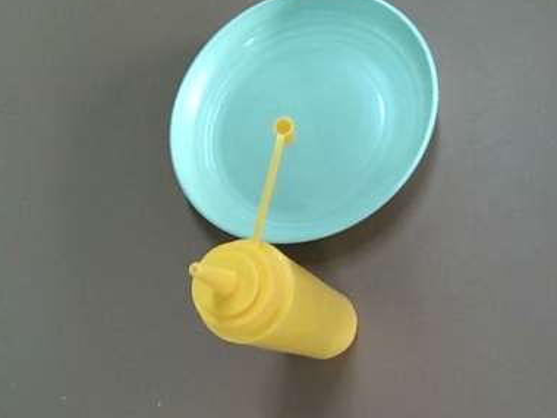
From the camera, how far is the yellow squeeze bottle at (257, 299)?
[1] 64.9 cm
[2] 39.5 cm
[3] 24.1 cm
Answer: 3
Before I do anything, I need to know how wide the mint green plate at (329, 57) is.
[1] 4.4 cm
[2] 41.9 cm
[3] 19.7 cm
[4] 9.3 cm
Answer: 3
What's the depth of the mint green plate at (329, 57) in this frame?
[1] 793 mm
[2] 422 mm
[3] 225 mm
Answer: 2
